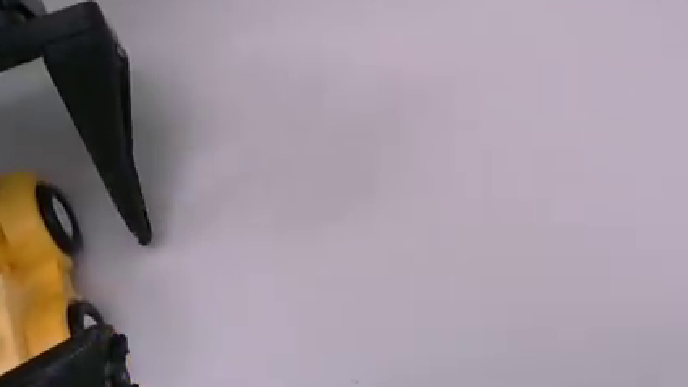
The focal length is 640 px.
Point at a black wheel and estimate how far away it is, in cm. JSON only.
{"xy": [57, 212], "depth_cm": 23.1}
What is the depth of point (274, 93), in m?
0.278
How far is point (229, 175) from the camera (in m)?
0.257
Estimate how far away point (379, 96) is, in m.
0.280
